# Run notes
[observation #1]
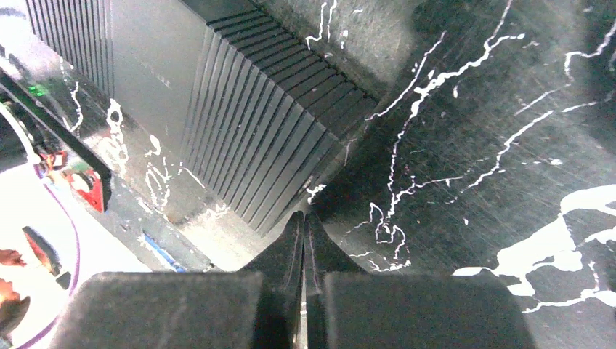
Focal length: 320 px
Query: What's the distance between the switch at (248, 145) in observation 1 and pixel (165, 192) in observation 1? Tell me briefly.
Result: Roughly 137 millimeters in a straight line.
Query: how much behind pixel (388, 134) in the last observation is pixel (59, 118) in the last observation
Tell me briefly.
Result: Just about 136 millimeters.
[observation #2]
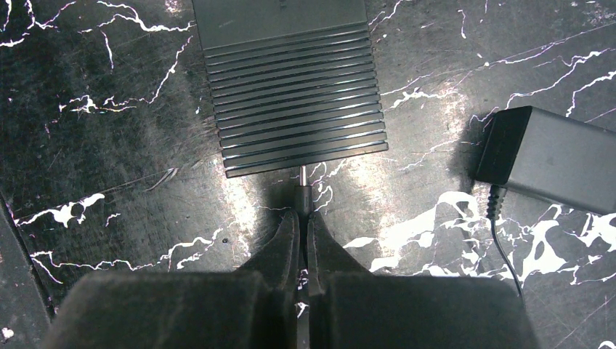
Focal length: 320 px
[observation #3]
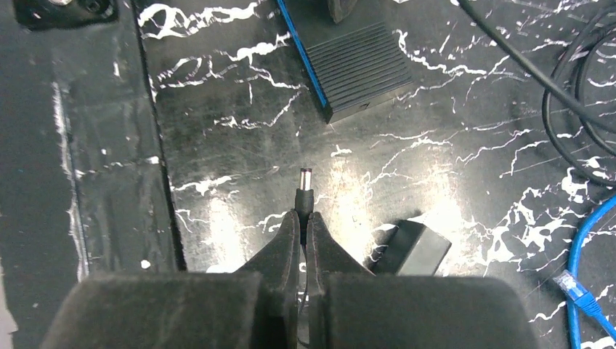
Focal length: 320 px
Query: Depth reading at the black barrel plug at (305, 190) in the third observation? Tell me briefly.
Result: Maybe 144 millimeters.
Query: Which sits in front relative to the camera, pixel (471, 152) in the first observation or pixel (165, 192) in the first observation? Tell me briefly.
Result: Closer: pixel (471, 152) in the first observation
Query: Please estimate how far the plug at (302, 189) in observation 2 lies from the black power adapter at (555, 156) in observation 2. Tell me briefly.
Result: About 105 millimeters, straight-line.
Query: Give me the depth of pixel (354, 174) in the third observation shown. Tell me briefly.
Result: It's about 247 millimeters away.
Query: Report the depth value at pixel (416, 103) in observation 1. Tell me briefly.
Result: Somewhere near 97 millimeters.
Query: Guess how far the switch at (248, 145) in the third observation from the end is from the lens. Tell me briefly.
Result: Maybe 107 millimeters.
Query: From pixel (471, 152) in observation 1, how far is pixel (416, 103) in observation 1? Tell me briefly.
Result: My estimate is 22 millimeters.
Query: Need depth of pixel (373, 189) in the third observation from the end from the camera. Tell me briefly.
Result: Roughly 123 millimeters.
